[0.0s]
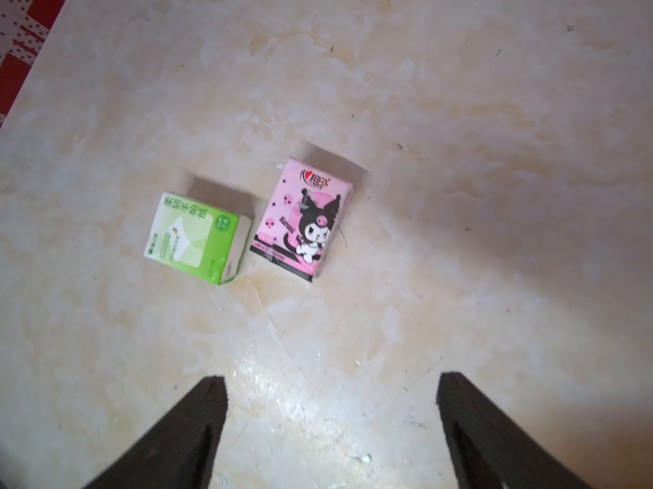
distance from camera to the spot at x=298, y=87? 23.6 cm
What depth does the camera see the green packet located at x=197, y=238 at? 21.3 cm
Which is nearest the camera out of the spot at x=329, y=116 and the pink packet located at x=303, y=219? the pink packet located at x=303, y=219
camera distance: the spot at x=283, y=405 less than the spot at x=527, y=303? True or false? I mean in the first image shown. false
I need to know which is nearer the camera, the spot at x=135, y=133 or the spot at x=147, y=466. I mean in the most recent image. the spot at x=147, y=466
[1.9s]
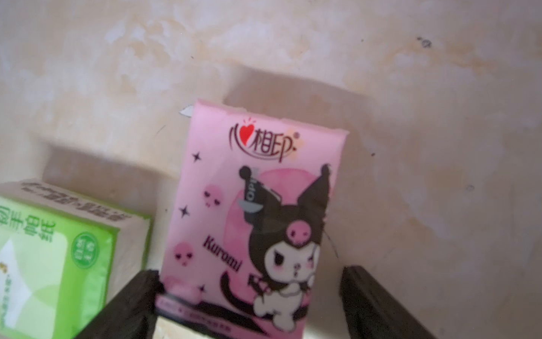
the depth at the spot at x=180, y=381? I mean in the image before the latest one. 23.8 cm
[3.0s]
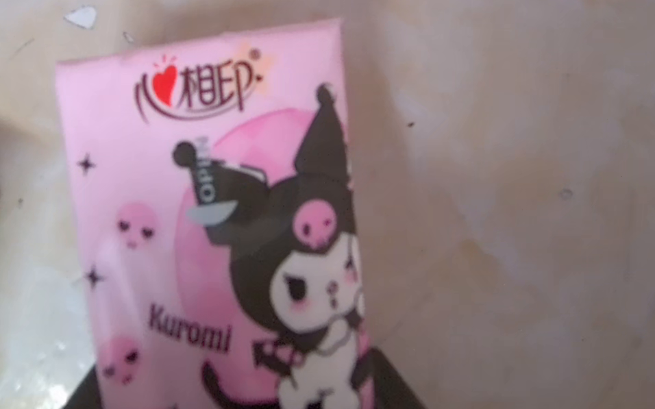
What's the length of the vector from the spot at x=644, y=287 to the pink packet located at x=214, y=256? 8.5 cm
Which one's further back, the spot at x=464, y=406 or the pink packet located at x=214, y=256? the spot at x=464, y=406
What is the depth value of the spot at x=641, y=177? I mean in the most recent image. 10.6 cm
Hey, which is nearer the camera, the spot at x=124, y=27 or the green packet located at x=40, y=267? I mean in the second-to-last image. the green packet located at x=40, y=267
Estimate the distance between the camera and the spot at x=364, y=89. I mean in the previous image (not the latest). 10.2 cm
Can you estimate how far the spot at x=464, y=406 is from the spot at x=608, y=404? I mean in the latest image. 2.6 cm
